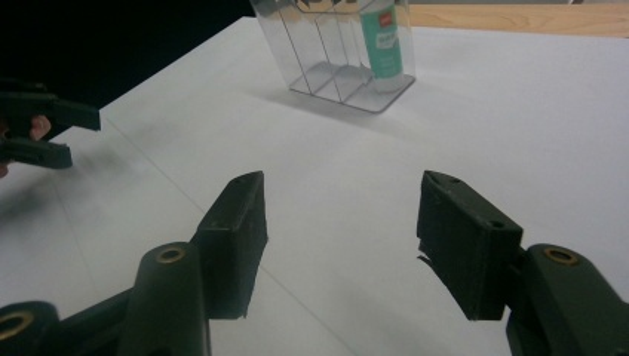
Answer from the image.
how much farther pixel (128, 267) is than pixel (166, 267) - 17.9 cm
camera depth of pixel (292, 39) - 27.8 cm
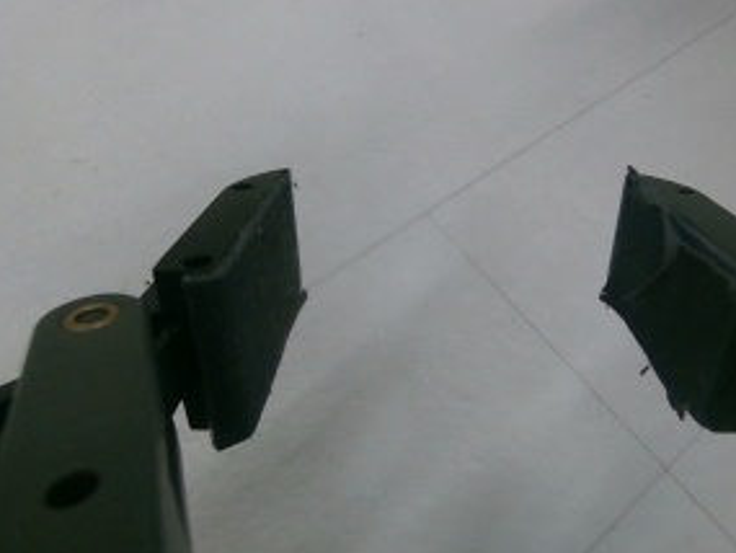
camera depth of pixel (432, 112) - 18.3 cm
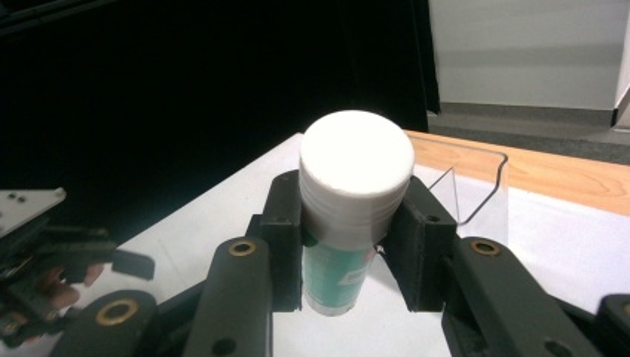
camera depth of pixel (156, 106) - 89.8 cm
